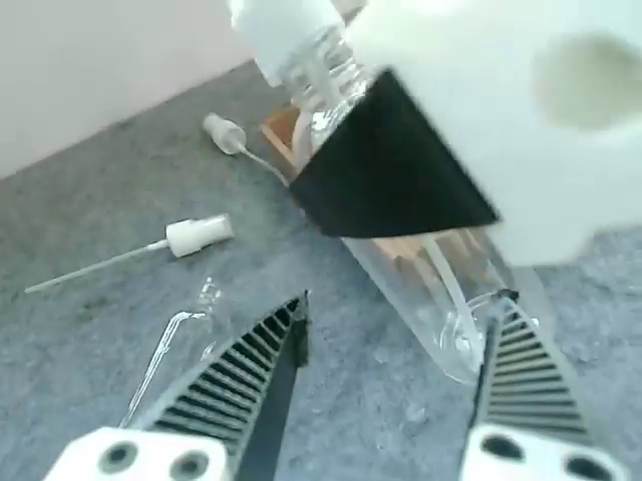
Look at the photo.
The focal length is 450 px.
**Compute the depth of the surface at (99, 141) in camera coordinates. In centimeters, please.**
40.8 cm

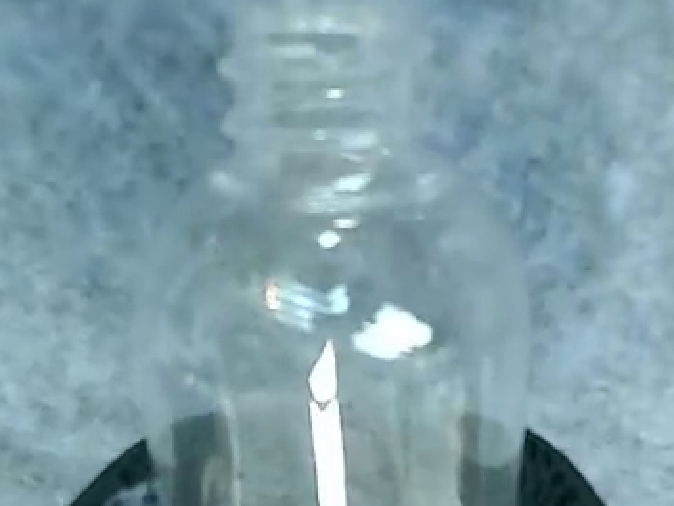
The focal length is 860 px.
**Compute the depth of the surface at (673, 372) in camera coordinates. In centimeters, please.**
11.1 cm

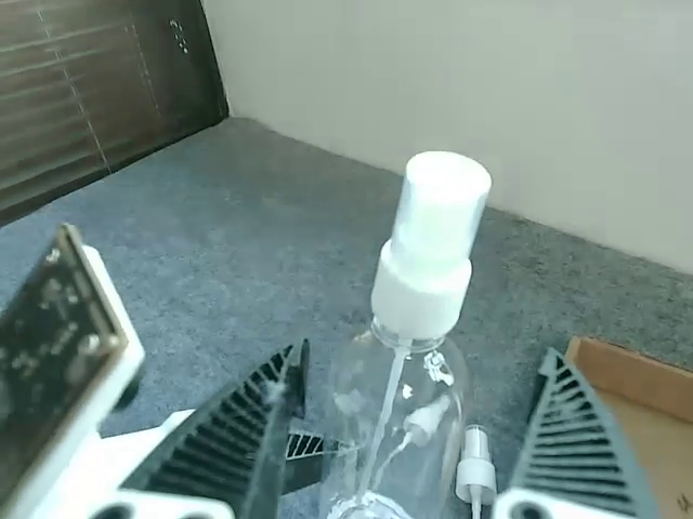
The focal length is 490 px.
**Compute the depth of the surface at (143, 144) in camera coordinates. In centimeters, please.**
66.1 cm

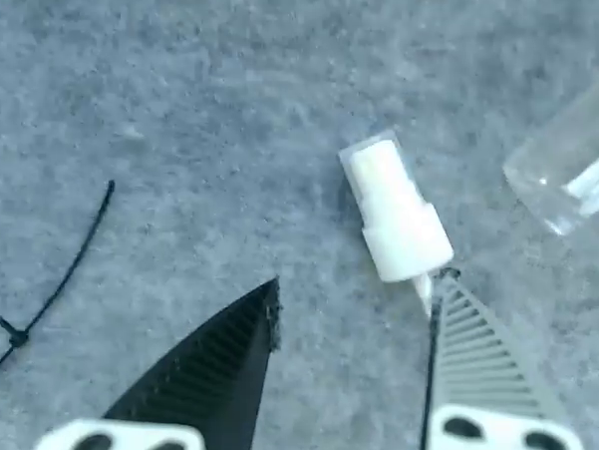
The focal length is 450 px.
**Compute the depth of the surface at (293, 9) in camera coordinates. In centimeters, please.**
13.5 cm

